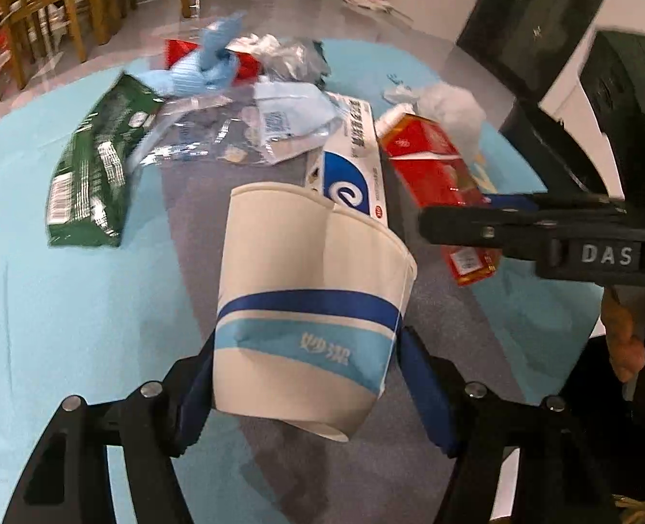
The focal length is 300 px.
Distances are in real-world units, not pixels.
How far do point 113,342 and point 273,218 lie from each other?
119 millimetres

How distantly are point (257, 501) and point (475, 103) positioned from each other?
33.0 cm

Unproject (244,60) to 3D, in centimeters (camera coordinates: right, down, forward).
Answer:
(-5.7, -15.0, 17.7)

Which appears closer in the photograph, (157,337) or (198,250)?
(157,337)

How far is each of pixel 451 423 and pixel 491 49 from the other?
2.783 m

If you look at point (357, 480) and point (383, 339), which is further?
point (357, 480)

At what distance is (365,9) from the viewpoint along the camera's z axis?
1.662 metres

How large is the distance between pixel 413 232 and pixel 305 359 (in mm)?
143

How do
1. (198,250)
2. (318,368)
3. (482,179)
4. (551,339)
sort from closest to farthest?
(318,368), (198,250), (551,339), (482,179)

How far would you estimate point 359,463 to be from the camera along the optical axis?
0.417 ft

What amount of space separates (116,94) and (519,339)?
0.349m

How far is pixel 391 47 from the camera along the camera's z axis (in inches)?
14.97

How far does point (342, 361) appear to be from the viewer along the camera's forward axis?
0.090 metres

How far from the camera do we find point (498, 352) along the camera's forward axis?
175 mm

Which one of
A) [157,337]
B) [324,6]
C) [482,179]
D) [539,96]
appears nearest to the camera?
[157,337]

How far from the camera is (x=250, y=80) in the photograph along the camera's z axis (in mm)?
186

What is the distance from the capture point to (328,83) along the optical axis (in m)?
0.267

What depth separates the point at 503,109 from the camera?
1.225m

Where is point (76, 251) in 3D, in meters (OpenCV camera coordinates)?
(-0.158, -0.006, 0.142)

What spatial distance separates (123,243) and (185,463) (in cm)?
13.0

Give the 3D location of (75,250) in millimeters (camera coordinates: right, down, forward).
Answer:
(-159, -7, 142)

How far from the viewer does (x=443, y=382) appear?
81mm
